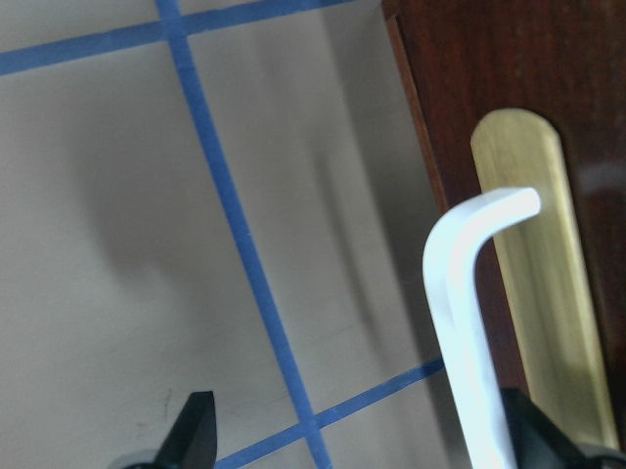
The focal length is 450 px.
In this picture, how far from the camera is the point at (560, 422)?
15.3 centimetres.
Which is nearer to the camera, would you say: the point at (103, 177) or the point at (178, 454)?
The point at (178, 454) sits closer.
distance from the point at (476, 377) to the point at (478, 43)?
Approximately 11.6 centimetres.
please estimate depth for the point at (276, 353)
Approximately 27.0 centimetres.
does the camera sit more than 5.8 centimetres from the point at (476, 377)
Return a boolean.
True
